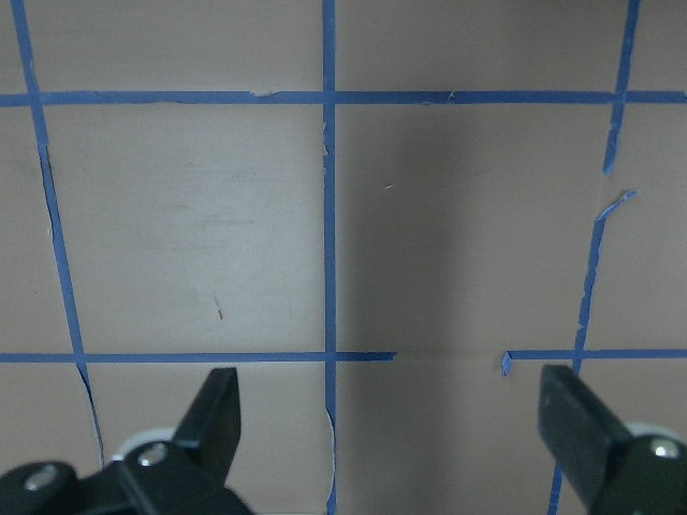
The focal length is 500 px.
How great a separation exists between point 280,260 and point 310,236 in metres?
0.04

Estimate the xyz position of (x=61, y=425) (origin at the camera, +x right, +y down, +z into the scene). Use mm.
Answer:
(-290, 170, 500)

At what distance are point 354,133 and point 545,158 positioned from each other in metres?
0.16

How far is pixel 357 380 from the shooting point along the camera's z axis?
1.603ft

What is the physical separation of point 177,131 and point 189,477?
37.0cm

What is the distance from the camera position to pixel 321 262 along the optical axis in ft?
1.48

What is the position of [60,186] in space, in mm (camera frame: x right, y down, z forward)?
(-247, -59, 425)

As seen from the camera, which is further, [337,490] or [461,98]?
[337,490]

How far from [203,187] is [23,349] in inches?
9.47

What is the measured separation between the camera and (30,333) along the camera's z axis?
1.535ft

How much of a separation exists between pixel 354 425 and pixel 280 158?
0.27 metres

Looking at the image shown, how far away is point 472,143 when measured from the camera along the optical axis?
0.42 metres

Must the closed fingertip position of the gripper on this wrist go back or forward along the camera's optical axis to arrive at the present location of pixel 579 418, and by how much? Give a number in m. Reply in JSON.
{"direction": "back", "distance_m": 0.042}

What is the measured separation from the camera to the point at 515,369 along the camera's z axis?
488 mm

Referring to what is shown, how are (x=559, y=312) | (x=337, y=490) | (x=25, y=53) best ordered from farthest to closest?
(x=337, y=490)
(x=559, y=312)
(x=25, y=53)

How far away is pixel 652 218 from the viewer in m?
0.44

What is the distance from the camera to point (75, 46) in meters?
0.39

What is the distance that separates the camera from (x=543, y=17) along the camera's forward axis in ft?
1.28

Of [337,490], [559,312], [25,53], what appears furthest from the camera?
[337,490]

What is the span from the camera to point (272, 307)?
463 mm

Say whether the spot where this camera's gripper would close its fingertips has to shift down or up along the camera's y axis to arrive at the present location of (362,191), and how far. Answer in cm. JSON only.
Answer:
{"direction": "up", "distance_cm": 9.4}

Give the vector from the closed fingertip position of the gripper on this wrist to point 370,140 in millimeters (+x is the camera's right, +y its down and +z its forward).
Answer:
(4, -135, 258)

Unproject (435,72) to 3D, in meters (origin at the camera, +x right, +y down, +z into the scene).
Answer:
(0.067, -0.147, 0.402)

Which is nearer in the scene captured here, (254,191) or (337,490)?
(254,191)

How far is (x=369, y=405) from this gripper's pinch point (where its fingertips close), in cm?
35.6

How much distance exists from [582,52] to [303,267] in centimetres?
29.0

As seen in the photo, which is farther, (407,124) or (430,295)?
(430,295)
